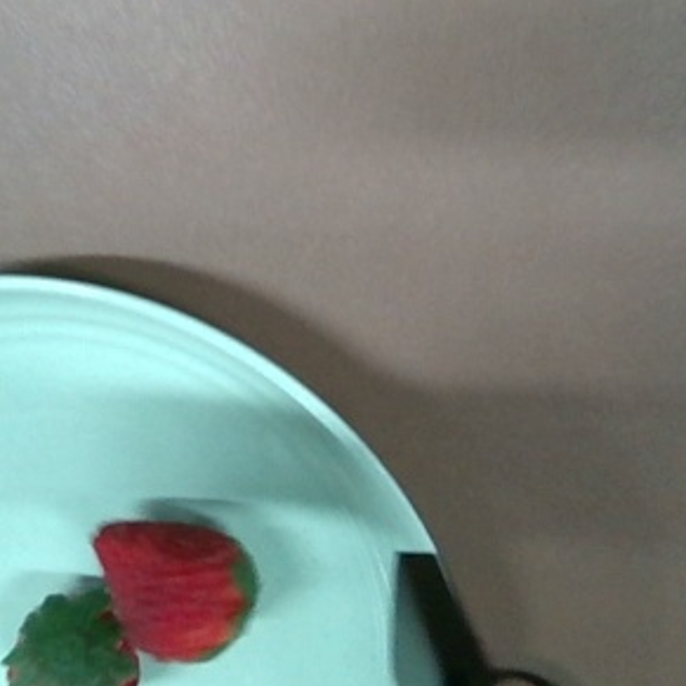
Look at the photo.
(1) Planning a pinch grasp on the small red strawberry @ (182, 581): how wide is it in cm?
Solution: 3.3 centimeters
